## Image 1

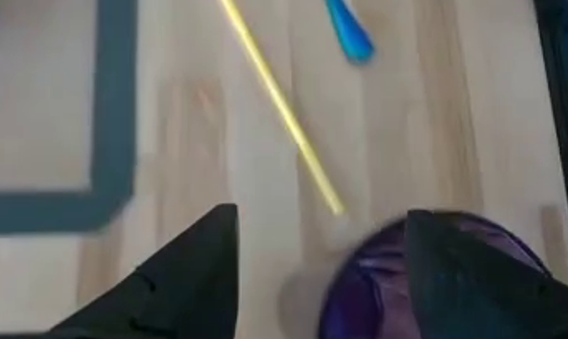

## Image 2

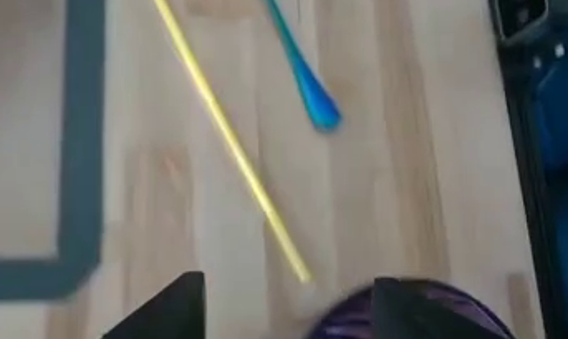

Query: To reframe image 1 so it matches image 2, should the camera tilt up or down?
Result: up
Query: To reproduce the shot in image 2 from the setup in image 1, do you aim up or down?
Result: up
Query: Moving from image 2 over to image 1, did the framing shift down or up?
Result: down
